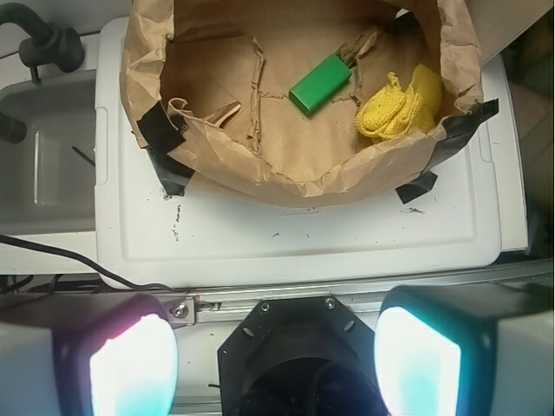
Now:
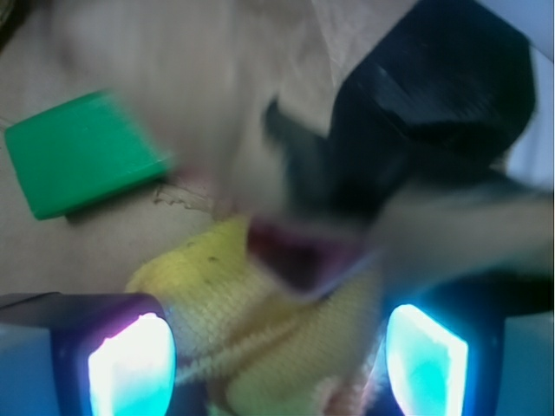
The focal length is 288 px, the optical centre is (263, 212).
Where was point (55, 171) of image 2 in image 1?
[309, 95]
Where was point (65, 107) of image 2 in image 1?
[305, 78]
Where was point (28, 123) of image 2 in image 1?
[296, 86]
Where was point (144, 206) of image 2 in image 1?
[331, 104]
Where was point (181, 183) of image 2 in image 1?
[339, 93]
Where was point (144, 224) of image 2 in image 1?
[333, 109]
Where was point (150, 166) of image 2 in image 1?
[334, 85]
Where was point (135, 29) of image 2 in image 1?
[305, 54]
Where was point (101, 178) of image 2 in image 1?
[323, 93]
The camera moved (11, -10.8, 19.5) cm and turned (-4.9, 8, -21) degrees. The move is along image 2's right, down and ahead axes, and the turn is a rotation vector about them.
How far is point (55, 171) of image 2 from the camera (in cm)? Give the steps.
Match in image 1: (309, 95)
Lens distortion: too large to triangulate
Estimated depth: about 7.9 cm
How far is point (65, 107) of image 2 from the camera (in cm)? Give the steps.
Match in image 1: (305, 78)
Lens distortion: too large to triangulate
Estimated depth: about 7.9 cm
